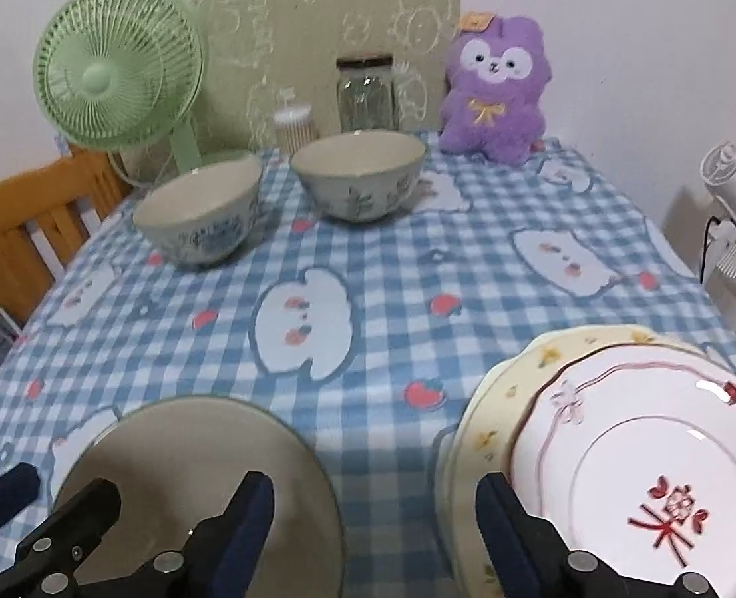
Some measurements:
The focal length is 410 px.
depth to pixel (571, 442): 16.1 centimetres
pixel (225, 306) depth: 31.9 centimetres
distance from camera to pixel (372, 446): 21.2 centimetres
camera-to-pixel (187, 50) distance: 33.5 centimetres
